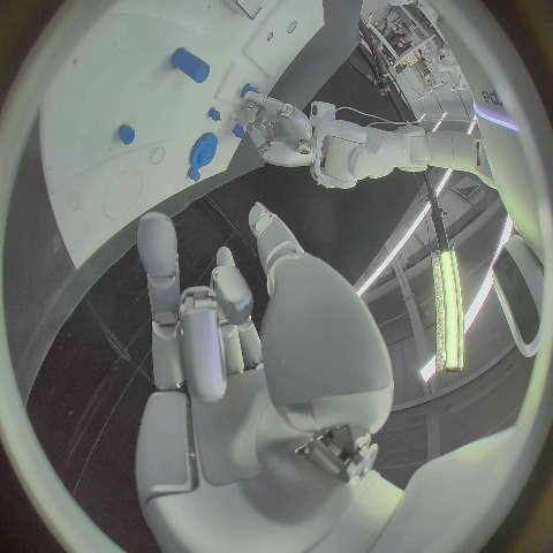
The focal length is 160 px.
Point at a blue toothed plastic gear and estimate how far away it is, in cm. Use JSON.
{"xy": [204, 150], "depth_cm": 22.3}
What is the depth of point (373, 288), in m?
2.921
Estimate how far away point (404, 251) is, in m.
2.629
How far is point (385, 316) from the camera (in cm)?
238.6
